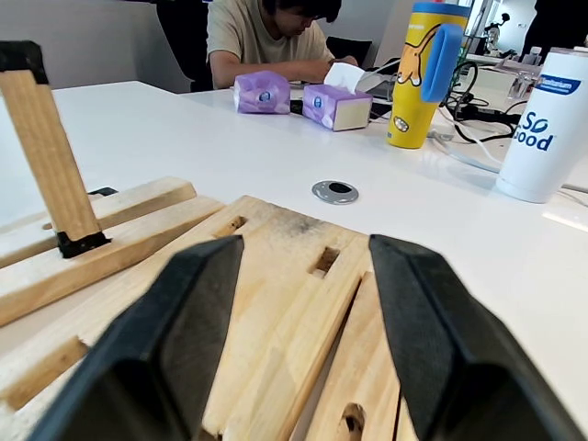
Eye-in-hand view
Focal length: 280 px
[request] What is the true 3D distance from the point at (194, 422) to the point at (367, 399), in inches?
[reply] 3.7 inches.
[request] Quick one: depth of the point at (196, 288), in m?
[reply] 0.066 meters.
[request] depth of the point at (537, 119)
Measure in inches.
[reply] 12.7 inches.
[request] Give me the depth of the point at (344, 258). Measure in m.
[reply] 0.209 meters.
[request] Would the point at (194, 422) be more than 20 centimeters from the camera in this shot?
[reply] No.
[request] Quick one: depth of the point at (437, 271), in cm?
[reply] 6.7 centimeters.
